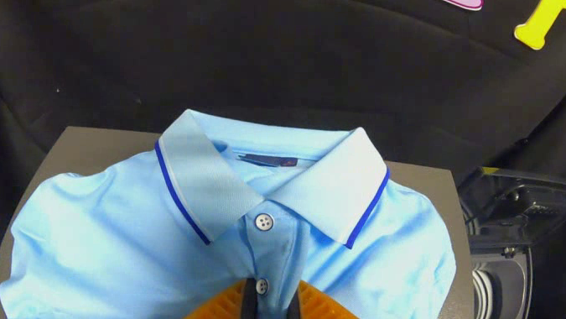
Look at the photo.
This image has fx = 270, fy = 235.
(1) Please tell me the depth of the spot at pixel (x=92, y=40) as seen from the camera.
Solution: approximately 51.1 cm
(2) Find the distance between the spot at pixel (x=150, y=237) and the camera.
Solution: approximately 15.2 cm
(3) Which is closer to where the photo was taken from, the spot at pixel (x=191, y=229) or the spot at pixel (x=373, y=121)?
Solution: the spot at pixel (x=191, y=229)
